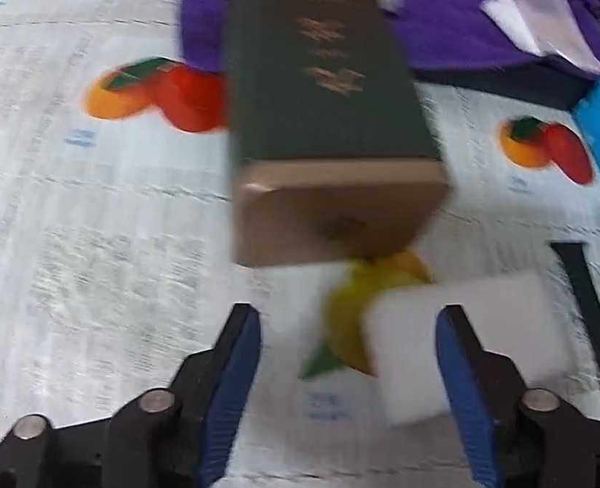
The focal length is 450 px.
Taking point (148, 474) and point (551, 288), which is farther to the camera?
point (551, 288)

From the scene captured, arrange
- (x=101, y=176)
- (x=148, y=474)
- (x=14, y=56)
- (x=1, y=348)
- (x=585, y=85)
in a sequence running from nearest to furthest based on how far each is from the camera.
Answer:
(x=148, y=474)
(x=1, y=348)
(x=101, y=176)
(x=14, y=56)
(x=585, y=85)

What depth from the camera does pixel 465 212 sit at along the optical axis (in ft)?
0.736

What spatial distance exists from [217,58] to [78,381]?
176 millimetres

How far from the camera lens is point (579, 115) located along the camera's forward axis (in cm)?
27.1

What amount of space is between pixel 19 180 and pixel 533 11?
39.5 centimetres

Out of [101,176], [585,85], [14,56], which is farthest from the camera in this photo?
[585,85]

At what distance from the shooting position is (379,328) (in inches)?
6.42

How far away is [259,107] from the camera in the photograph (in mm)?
152

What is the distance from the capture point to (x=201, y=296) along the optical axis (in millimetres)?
182

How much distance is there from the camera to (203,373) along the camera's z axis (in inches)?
3.58

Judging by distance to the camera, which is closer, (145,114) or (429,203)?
(429,203)

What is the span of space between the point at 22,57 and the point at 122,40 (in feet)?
0.226

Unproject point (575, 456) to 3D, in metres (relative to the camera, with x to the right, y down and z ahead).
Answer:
(0.045, 0.037, 0.058)

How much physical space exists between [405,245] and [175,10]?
211 mm

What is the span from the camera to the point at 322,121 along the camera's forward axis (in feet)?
0.501

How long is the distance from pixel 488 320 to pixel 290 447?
0.306 feet

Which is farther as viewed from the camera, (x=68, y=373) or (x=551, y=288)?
(x=551, y=288)

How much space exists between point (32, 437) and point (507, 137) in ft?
0.925

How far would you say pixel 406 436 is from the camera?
0.167 m

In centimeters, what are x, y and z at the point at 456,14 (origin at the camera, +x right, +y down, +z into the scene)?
(12.0, -17.9, 30.1)

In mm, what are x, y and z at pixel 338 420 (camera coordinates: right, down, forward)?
(14, 70, 167)

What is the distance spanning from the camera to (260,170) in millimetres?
141
